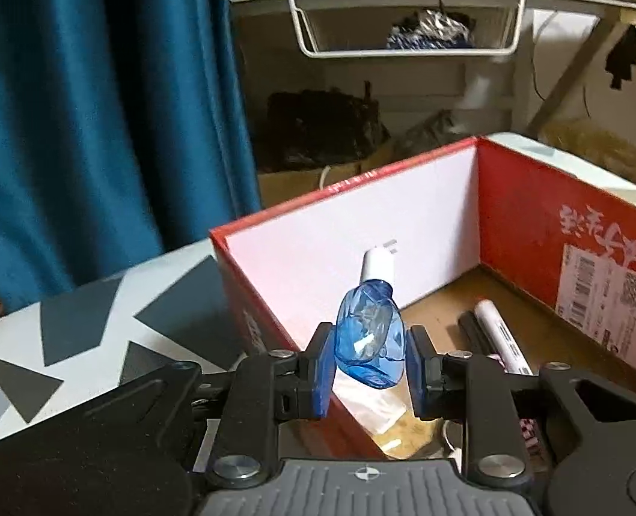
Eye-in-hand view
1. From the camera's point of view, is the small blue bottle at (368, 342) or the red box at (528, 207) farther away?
The red box is more distant.
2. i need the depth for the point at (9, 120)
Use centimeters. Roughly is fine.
Around 33 centimeters.
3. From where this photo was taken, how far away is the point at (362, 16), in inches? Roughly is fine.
Estimated at 25 inches.
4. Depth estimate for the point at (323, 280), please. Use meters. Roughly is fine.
Depth: 0.30 meters.
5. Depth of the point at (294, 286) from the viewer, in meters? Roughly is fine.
It's roughly 0.29 meters from the lens.
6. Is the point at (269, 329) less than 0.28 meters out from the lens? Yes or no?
Yes
